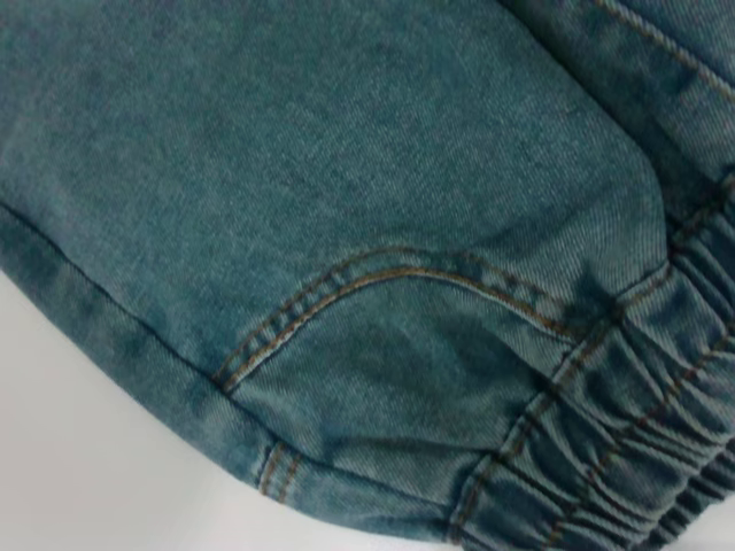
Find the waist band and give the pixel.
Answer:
(620, 436)

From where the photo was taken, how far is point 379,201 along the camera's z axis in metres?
0.217

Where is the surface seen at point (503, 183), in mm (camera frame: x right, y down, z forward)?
(38, -28, 209)

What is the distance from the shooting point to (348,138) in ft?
0.724

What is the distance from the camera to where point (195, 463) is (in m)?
0.232

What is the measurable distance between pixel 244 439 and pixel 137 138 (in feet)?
0.356

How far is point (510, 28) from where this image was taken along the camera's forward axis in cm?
21.3

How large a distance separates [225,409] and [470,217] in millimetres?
100

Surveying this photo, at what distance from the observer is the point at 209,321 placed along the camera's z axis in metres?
0.231

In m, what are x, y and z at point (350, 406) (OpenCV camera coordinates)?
(-0.008, 0.040, 0.214)

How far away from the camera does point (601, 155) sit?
0.667ft

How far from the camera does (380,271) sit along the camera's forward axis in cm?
21.7

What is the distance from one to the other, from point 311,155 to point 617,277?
3.95 inches

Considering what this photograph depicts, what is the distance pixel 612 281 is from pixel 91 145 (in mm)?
179

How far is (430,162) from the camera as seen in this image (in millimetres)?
215
